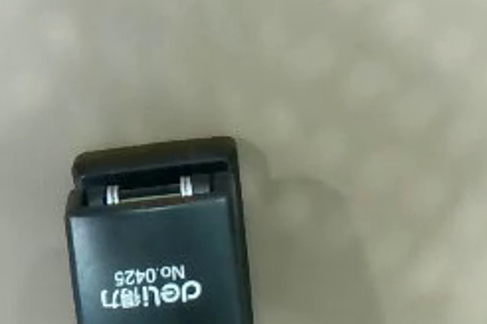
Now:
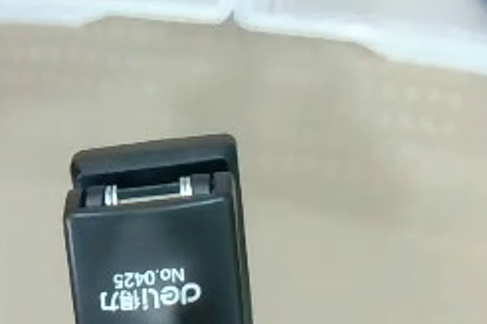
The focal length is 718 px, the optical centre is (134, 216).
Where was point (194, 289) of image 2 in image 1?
moved
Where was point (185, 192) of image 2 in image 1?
moved
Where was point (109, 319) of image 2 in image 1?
moved
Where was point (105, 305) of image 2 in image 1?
moved
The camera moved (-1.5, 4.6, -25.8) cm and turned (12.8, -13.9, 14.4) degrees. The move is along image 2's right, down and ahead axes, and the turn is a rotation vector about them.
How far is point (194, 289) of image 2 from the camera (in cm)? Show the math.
Same point in image 1: it moved, so can't triangulate
Estimated depth ≈ 11.3 cm
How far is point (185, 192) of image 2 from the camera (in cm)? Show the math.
Same point in image 1: it moved, so can't triangulate
Estimated depth ≈ 11.8 cm
